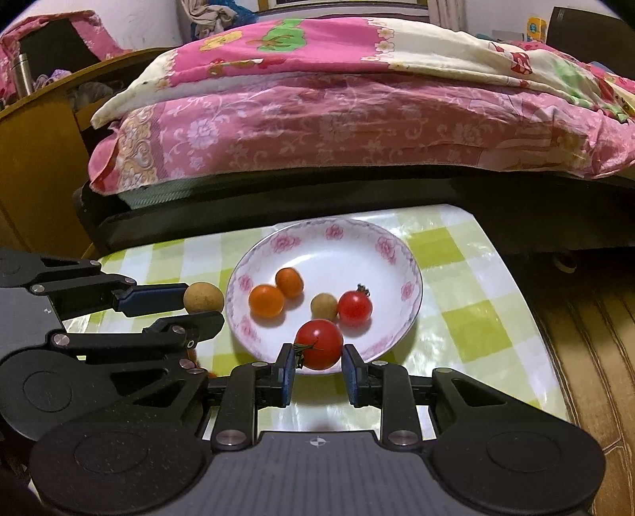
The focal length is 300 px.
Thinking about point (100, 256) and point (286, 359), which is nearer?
point (286, 359)

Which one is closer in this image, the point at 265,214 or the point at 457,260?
the point at 457,260

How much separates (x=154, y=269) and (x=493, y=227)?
0.48 m

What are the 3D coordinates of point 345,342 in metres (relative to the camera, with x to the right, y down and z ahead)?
(0.022, 0.054, 0.249)

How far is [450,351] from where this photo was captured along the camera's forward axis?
0.762ft

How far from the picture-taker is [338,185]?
13.34 inches

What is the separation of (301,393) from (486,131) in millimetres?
360

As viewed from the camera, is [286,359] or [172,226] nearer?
[286,359]

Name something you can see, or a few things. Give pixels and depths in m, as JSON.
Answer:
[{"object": "red tomato", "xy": [319, 344], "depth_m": 0.135}, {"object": "plate", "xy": [410, 296], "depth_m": 0.246}]

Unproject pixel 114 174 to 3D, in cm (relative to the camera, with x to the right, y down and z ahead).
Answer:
(-29.1, -14.9, 32.1)

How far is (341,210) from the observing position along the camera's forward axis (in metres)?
0.36

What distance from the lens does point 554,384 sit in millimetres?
184

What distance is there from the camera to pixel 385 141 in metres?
0.31

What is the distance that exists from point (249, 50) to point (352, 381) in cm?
43.9

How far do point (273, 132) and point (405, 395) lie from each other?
0.31m

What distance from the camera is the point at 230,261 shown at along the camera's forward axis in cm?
34.0

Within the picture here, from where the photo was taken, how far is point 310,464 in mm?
49

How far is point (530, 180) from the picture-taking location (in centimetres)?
32.3
